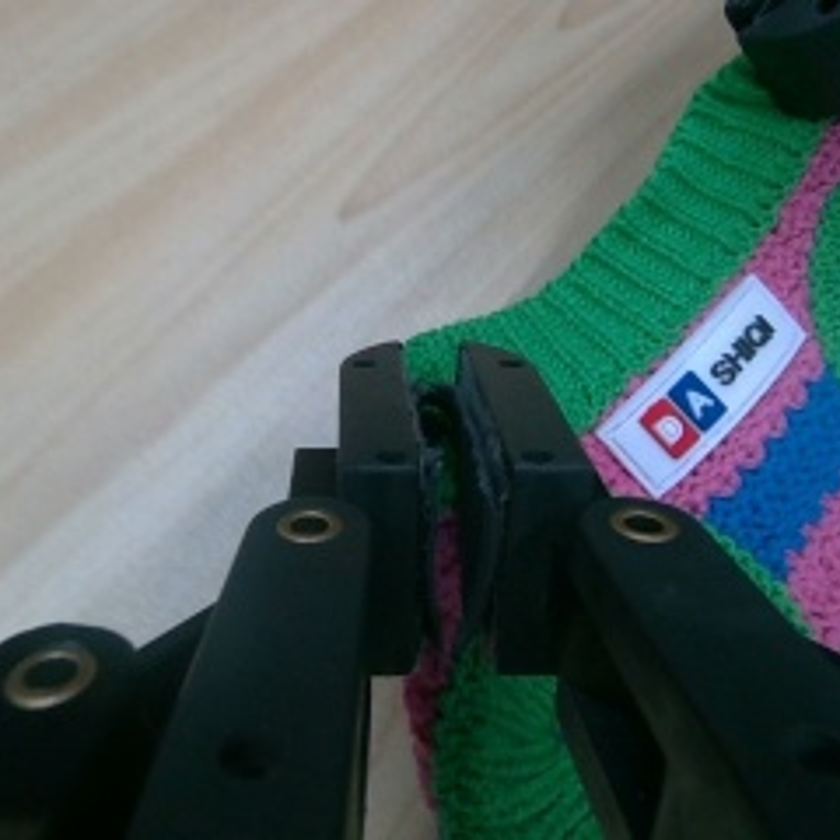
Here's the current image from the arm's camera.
Prompt: How wide does the hand have to open to take the white label?
Response: 1.3 cm

Prompt: From this vantage point, how far off is the white label?
Response: 10.9 cm

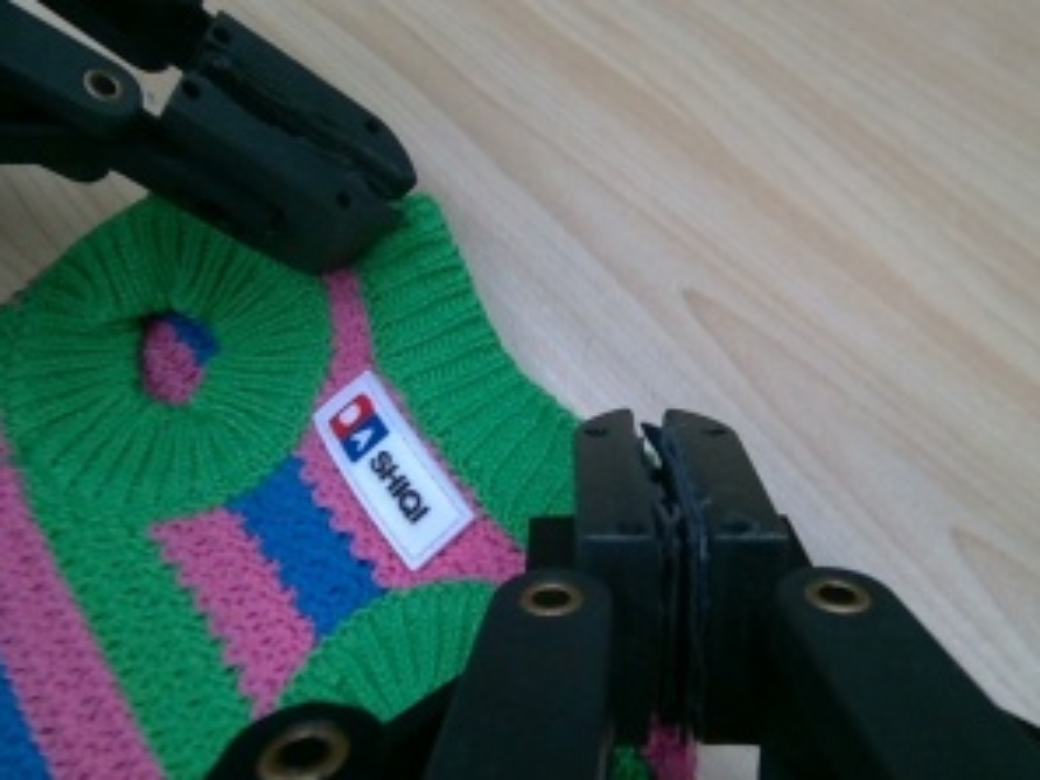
Prompt: From this vantage point, how far off is the white label?
Response: 12.3 cm

